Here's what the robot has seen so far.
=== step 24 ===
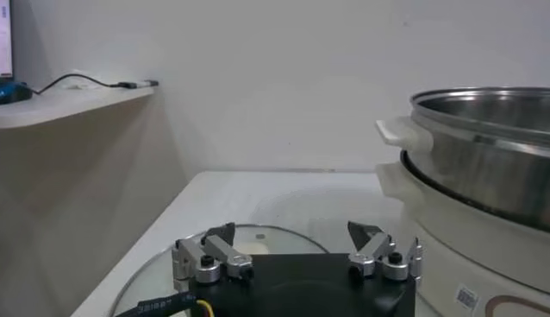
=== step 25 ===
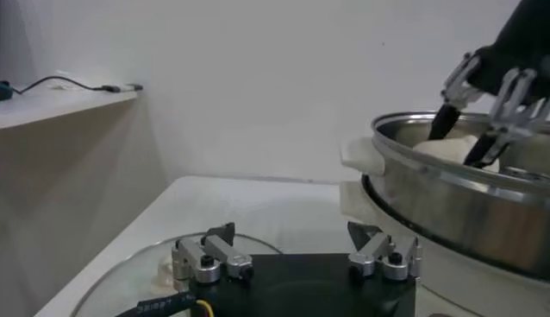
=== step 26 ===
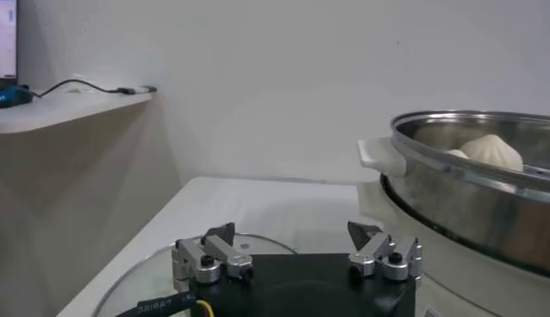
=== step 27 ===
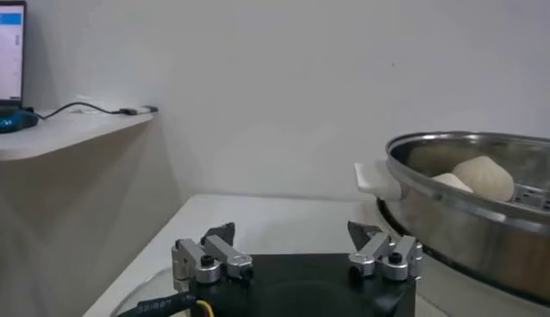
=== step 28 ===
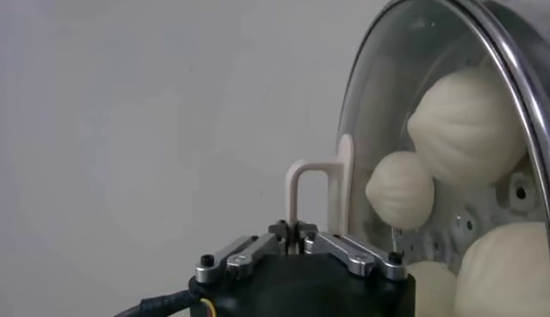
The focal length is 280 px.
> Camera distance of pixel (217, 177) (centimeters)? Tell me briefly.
Maybe 54.8 centimetres.
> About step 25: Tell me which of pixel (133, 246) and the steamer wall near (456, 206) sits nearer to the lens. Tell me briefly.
The steamer wall near (456, 206), by the look of it.
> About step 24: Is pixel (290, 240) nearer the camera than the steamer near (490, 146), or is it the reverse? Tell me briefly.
The steamer near (490, 146) is closer.
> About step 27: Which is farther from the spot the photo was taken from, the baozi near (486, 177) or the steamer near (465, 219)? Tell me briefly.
The baozi, by depth.
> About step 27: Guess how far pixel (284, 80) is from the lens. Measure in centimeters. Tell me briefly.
Depth: 63.7 centimetres.
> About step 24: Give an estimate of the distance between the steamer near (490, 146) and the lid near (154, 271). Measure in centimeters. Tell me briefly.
About 40.8 centimetres.
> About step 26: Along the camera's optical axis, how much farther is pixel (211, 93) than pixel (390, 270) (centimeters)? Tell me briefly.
Looks like 51.2 centimetres.
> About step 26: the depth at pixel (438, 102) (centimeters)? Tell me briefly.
60.3 centimetres.
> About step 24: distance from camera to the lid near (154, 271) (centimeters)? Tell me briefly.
It's roughly 38.5 centimetres from the lens.
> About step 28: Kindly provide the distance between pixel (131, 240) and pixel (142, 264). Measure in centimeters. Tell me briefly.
It's about 5.6 centimetres.
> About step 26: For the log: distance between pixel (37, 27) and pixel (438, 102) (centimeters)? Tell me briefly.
93.7 centimetres
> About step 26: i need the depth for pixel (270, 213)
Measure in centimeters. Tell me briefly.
56.3 centimetres, roughly.
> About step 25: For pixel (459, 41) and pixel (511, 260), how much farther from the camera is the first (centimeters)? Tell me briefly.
36.1 centimetres behind.
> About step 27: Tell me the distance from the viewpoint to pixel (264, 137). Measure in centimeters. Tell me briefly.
Looks like 68.2 centimetres.
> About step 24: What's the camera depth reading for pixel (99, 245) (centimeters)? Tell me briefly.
Roughly 84.7 centimetres.
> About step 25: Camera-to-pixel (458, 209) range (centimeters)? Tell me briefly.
The depth is 22.0 centimetres.
